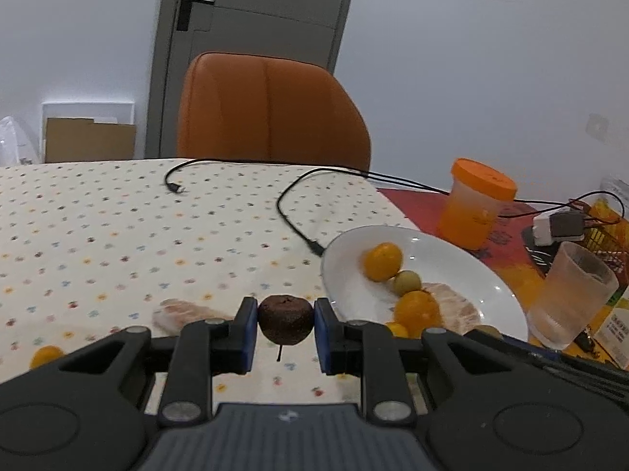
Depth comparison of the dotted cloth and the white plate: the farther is the white plate.
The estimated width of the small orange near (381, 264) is 0.04 m.
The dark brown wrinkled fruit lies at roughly 0.13 m from the camera.
